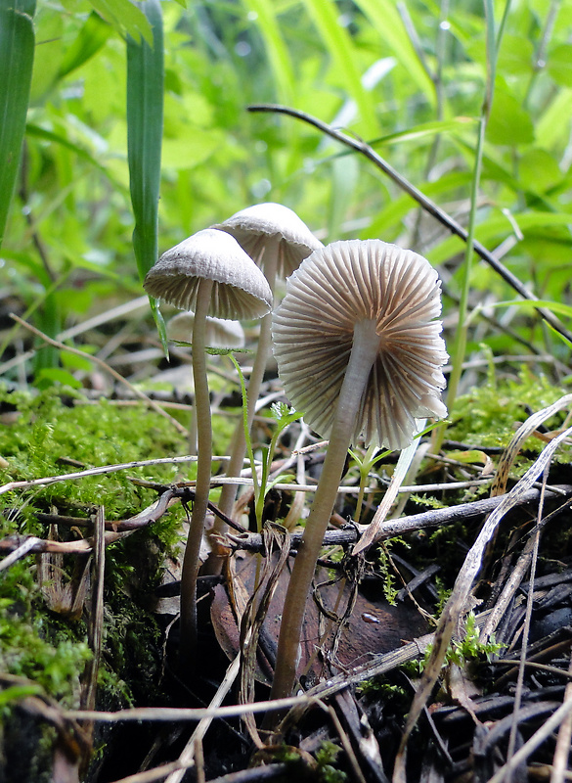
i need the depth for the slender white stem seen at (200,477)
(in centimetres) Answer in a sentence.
The slender white stem seen at (200,477) has a depth from the camera of 11.7 centimeters.

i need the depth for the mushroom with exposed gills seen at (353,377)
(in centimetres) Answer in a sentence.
The mushroom with exposed gills seen at (353,377) has a depth from the camera of 11.8 centimeters.

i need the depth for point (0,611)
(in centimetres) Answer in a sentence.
Point (0,611) has a depth from the camera of 9.5 centimeters.

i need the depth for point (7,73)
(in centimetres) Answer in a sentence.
Point (7,73) has a depth from the camera of 13.0 centimeters.

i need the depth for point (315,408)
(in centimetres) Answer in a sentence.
Point (315,408) has a depth from the camera of 13.6 centimeters.

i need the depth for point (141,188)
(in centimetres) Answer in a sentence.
Point (141,188) has a depth from the camera of 13.8 centimeters.

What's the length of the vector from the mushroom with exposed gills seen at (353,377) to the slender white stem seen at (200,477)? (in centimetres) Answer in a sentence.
A straight line from the mushroom with exposed gills seen at (353,377) to the slender white stem seen at (200,477) would be 3.2 centimeters long.

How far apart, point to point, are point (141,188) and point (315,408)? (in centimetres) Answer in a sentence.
The estimated distance from point (315,408) to point (141,188) is 5.7 centimeters.

